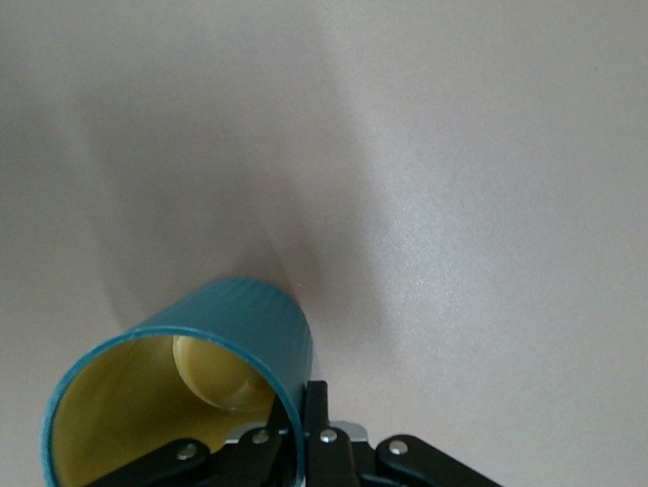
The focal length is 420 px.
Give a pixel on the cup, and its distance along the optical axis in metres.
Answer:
(189, 397), 0.195 metres

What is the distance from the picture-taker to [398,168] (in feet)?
0.668

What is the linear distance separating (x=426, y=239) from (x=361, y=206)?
0.118 ft

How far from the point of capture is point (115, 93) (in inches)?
7.95

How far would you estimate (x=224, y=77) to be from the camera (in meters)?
0.200

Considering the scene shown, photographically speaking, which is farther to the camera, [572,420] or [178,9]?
[572,420]

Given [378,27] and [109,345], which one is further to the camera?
[378,27]

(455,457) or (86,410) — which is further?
(455,457)

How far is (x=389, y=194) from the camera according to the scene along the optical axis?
0.205 m

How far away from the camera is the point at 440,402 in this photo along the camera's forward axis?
0.713ft

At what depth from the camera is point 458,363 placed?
215mm

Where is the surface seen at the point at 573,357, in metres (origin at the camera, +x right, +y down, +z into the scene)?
(0.130, 0.059, 0.213)

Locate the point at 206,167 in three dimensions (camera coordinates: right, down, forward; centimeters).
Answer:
(-5.7, -3.7, 20.5)

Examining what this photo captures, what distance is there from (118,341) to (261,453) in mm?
52

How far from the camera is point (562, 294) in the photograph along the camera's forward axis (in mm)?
209

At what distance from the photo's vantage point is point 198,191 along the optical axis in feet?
0.678

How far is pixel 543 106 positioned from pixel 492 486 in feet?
0.570
